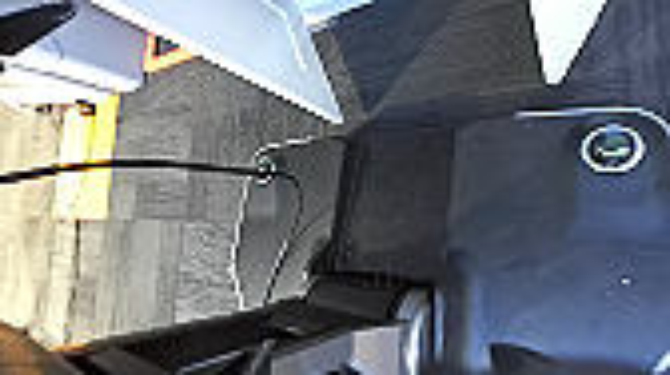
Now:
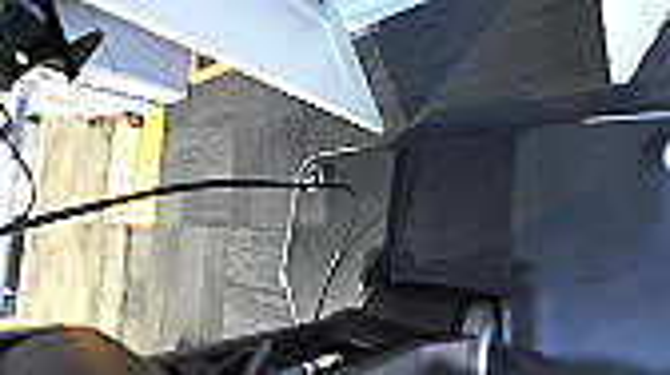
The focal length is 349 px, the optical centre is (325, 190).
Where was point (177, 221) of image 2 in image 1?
[130, 213]
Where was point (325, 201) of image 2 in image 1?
[276, 193]
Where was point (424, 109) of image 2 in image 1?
[380, 103]
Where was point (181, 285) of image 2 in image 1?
[133, 281]
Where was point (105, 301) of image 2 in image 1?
[52, 298]
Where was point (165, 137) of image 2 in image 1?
[118, 127]
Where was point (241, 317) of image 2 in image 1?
[196, 313]
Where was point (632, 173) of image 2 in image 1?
[554, 165]
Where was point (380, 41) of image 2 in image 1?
[340, 35]
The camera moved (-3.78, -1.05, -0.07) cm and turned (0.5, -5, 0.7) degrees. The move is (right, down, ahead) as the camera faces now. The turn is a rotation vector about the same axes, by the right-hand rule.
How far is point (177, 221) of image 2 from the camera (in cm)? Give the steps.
In image 1: (130, 213)
Lens distortion: small
With the camera's turn undone = (130, 213) rotated by (-0.5, 5, -0.7) degrees = (168, 217)
Parallax in x = 168 - 177 = -9 px, too small to triangulate
Depth ≈ 151.2 cm
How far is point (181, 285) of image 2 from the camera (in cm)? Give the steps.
In image 1: (133, 281)
Lens distortion: small
With the camera's turn undone = (133, 281) rotated by (-0.5, 5, -0.7) degrees = (172, 282)
Parallax in x = 172 - 181 = -9 px, too small to triangulate
Depth ≈ 143.2 cm
